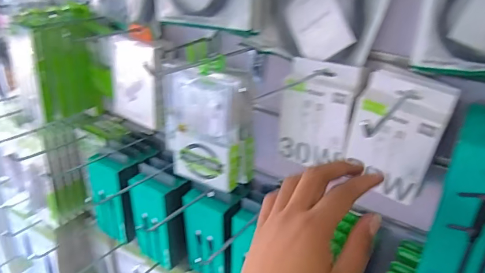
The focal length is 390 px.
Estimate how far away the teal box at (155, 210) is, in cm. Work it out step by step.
Edges: (170, 173), (161, 266)
Physical span ≈ 14.9 cm
Span in pixels = √((170 − 161)² + (266 − 173)²) = 93 px
Depth = focal length × physical span / span in pixels = 390 × 14.9 / 93 = 62.5 cm
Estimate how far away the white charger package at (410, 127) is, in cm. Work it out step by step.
Edges: (424, 76), (374, 190)
Physical span ≈ 12.9 cm
Span in pixels = √((424 − 374)² + (190 − 76)²) = 124 px
Depth = focal length × physical span / span in pixels = 390 × 12.9 / 124 = 40.6 cm
